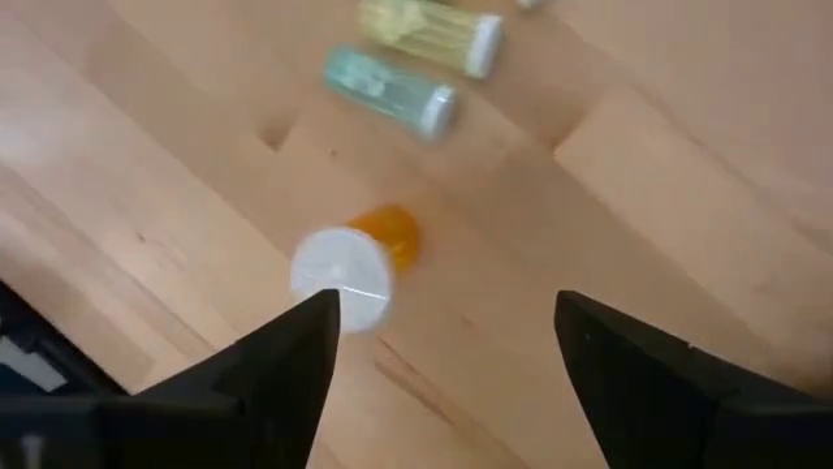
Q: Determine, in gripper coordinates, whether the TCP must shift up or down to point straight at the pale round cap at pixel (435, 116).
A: up
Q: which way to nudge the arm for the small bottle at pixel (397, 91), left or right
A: left
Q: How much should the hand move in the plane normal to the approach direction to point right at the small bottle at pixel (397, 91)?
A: left 19 millimetres / up 49 millimetres
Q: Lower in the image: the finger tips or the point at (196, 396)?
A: the point at (196, 396)
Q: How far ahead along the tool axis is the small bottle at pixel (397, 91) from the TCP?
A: 105 millimetres
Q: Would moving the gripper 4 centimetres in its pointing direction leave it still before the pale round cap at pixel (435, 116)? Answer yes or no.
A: yes
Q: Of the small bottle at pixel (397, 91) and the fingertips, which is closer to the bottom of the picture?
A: the fingertips
